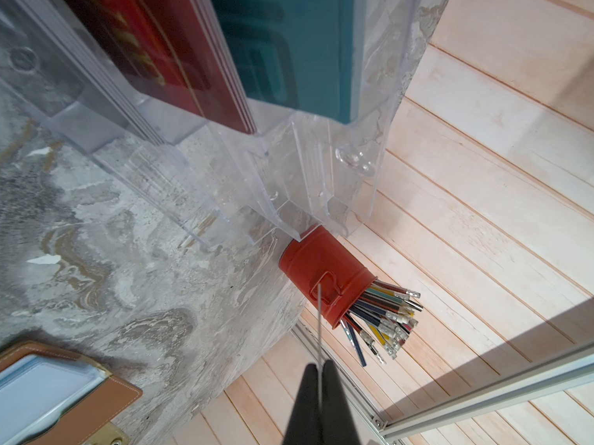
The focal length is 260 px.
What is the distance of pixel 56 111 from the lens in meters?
0.12

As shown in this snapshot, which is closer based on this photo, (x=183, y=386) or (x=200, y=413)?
(x=183, y=386)

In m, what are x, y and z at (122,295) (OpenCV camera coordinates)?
(-0.132, 0.052, 0.212)

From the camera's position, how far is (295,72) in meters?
0.07

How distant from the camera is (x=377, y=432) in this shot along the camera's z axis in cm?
71.1

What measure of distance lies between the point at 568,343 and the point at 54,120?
574 mm

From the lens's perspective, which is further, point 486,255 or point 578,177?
point 486,255

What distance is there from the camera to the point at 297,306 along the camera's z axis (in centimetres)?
66.8

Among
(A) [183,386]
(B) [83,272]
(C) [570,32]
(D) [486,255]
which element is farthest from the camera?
(A) [183,386]

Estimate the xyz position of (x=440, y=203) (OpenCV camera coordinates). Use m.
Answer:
(0.227, -0.028, 0.396)

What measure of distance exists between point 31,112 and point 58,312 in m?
0.13

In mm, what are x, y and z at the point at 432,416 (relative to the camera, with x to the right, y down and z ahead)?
(290, 386, 529)

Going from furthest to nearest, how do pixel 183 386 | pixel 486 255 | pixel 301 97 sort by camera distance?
pixel 183 386 > pixel 486 255 > pixel 301 97

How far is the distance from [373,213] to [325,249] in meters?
0.18

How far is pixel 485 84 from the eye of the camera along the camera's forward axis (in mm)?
302

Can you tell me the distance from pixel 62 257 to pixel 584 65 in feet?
1.50

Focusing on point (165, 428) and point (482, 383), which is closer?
point (482, 383)

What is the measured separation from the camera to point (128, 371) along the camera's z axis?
28.8 cm

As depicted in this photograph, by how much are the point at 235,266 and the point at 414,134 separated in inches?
12.20

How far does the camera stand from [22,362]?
17.6 centimetres

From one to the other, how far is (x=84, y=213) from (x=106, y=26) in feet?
0.34

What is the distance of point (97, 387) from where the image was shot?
0.24 metres

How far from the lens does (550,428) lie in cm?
40.0
